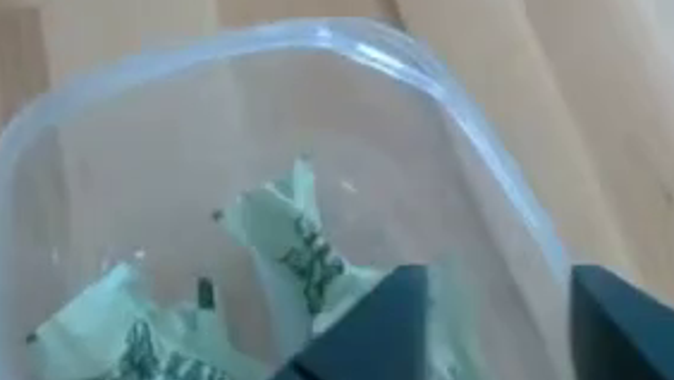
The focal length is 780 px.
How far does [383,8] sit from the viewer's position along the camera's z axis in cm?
22.3

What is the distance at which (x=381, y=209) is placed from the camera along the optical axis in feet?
0.642

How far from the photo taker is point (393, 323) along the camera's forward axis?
8.5 cm

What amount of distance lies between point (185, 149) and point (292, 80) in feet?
0.111

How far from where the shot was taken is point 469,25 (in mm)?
223

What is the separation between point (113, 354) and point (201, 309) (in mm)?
22

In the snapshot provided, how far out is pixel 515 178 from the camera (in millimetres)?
203

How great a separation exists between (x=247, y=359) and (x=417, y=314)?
0.081m

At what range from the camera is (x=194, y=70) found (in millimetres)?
209

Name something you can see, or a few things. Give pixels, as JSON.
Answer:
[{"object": "clear container", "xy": [92, 130]}]

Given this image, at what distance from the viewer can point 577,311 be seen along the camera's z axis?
99 mm

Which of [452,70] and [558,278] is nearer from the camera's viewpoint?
[558,278]

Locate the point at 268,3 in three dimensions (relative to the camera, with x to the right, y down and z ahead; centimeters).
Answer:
(-1.8, -5.2, 22.0)

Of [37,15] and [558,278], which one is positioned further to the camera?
[37,15]

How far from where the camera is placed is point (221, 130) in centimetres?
20.2

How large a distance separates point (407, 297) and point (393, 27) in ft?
0.462

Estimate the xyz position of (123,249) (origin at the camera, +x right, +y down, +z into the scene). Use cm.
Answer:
(-4.8, 1.4, 18.6)

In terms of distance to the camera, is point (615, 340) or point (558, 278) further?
point (558, 278)
